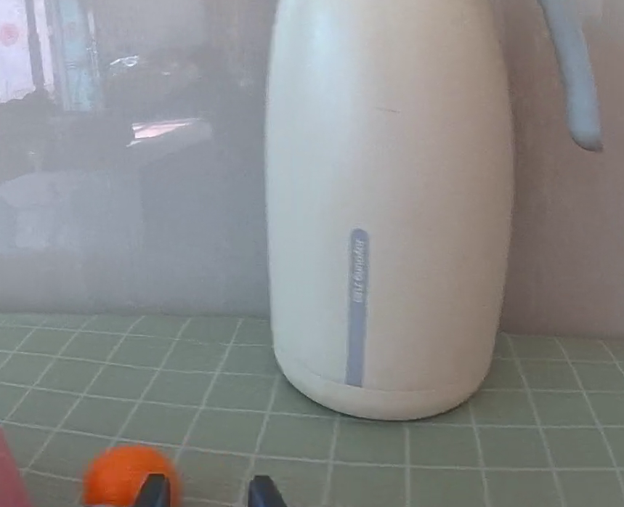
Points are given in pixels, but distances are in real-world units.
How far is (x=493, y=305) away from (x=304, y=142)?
12.5 cm

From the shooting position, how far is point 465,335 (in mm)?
261

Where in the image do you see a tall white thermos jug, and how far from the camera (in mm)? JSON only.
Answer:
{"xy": [389, 193], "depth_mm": 232}

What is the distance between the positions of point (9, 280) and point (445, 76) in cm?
39.3

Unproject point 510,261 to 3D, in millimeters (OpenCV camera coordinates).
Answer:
(138, 1, 361)

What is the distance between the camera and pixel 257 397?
29.1 cm

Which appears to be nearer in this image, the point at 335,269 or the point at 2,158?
the point at 335,269

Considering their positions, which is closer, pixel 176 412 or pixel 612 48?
pixel 176 412

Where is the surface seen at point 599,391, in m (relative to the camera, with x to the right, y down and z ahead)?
(0.178, 0.073, 0.290)

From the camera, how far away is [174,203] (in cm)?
38.6

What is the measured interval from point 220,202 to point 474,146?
0.20 metres

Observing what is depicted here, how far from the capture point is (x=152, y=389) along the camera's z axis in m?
0.29

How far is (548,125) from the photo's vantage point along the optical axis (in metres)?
0.33

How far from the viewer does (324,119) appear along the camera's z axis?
0.772ft

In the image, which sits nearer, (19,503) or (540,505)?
(19,503)

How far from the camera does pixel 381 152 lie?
22.9 centimetres

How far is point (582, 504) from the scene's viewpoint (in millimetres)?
210

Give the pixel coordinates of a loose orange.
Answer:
[124,473]

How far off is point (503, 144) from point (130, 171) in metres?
0.26
